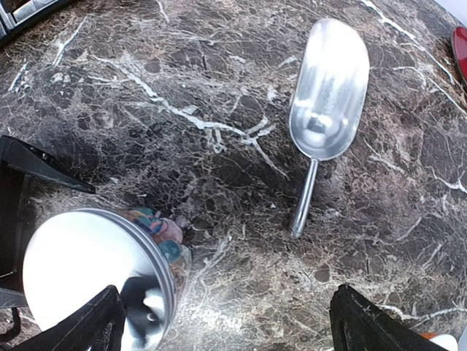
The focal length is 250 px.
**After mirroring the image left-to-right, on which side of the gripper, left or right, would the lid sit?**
Right

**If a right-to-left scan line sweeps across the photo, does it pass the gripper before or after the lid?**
Before

